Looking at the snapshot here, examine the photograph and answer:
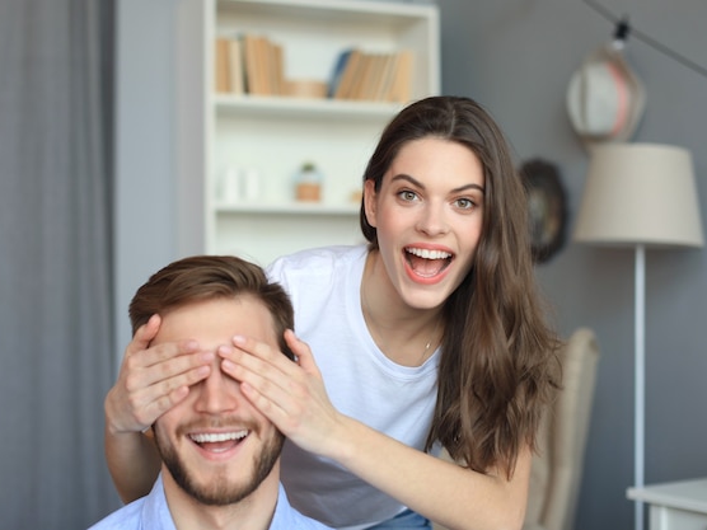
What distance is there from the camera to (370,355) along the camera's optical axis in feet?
6.25

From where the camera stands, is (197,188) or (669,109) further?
(197,188)

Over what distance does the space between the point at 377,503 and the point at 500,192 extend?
67cm

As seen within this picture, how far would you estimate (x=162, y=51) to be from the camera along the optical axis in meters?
4.21

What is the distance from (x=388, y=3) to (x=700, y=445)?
7.24 ft

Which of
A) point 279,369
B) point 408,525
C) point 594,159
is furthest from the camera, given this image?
point 594,159

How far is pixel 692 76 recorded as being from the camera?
3.03m

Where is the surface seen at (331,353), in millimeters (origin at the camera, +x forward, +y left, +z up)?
(1922, 40, -160)

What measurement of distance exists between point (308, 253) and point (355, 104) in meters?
2.12

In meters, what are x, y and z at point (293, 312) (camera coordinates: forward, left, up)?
(1.73, 0.10, -0.08)

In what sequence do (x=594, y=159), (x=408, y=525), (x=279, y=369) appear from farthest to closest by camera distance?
1. (x=594, y=159)
2. (x=408, y=525)
3. (x=279, y=369)

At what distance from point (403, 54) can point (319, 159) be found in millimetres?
535

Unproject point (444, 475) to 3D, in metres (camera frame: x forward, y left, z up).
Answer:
(1.67, -0.14, -0.33)

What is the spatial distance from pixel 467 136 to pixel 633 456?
1.85 meters

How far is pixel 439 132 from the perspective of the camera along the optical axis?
1.74 m

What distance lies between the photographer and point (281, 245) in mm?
4237

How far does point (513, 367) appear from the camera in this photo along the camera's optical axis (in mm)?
1825

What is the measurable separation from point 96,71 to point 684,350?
2.09 meters

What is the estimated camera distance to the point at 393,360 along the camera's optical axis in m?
1.92

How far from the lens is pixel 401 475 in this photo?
1592 millimetres

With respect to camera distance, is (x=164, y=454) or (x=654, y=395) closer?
(x=164, y=454)

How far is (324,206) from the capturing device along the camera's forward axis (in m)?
4.01

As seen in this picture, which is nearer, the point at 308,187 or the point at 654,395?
the point at 654,395
